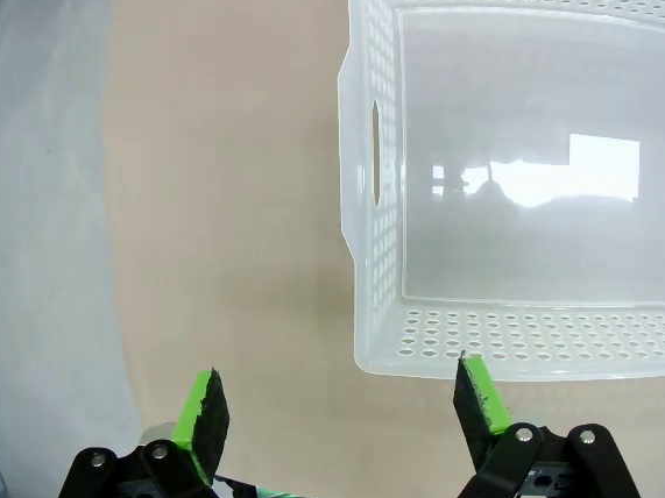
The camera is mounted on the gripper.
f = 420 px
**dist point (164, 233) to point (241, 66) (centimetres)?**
approximately 13.7 centimetres

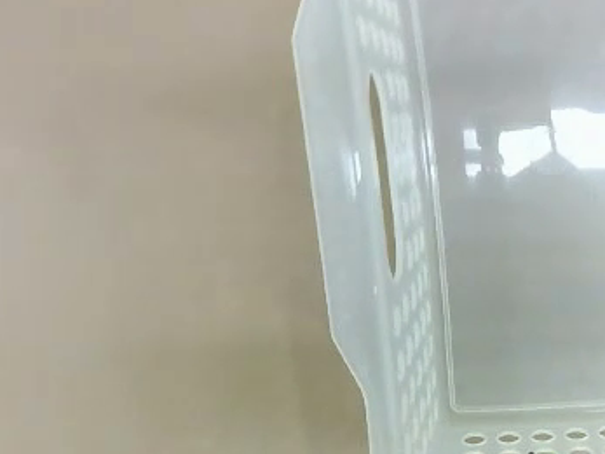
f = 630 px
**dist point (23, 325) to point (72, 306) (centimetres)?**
approximately 3.2 centimetres

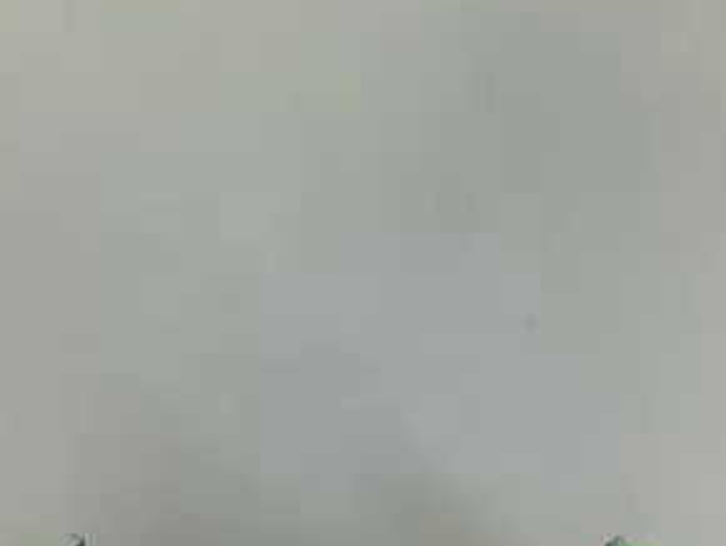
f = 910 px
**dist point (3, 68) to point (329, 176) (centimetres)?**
approximately 10.5 centimetres

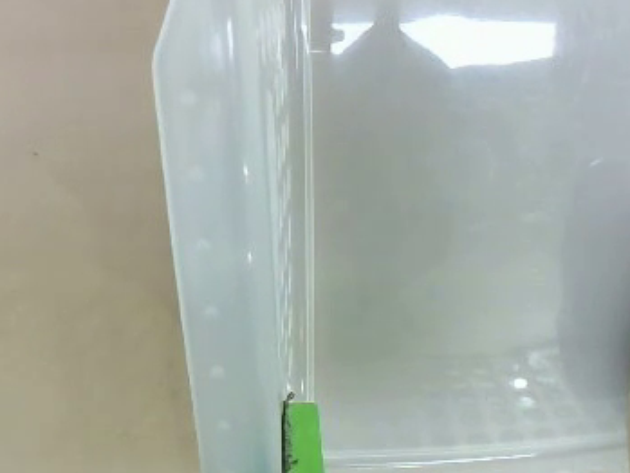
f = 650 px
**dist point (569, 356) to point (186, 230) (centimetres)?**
approximately 14.6 centimetres

